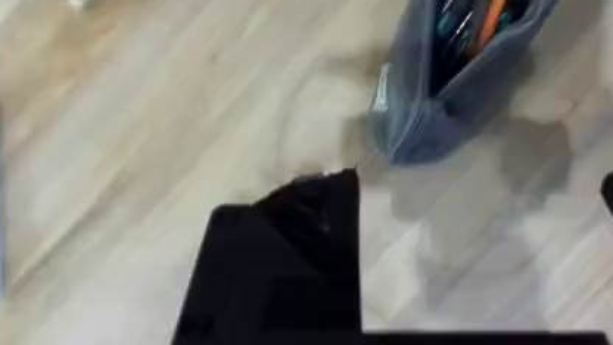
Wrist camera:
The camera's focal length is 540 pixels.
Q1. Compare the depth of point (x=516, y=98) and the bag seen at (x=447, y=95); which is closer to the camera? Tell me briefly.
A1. The bag seen at (x=447, y=95) is closer.

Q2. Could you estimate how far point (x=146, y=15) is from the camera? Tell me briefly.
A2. It's about 50.8 centimetres away.

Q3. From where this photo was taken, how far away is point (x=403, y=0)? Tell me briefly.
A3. It's about 46.4 centimetres away.

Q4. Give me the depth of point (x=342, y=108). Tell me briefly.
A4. The camera is 48.2 centimetres from point (x=342, y=108).

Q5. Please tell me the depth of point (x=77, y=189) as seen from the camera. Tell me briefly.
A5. It's 53.3 centimetres away.

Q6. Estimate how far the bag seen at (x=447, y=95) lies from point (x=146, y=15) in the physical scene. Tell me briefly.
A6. I get 29.4 centimetres.

